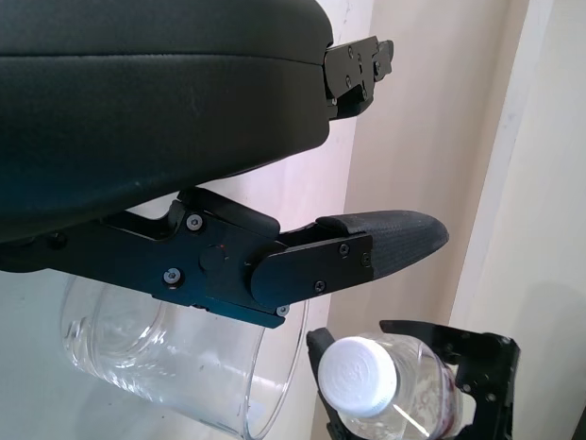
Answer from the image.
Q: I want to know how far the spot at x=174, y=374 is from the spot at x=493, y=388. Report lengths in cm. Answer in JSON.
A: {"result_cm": 15.9}
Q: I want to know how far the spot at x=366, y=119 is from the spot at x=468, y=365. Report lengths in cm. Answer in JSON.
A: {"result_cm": 42.9}
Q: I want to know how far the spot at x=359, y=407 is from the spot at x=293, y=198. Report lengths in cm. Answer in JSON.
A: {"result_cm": 23.1}
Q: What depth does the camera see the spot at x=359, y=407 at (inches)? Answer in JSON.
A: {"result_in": 5.7}
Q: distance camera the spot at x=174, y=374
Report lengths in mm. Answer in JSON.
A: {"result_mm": 153}
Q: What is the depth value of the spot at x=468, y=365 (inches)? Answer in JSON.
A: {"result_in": 8.0}
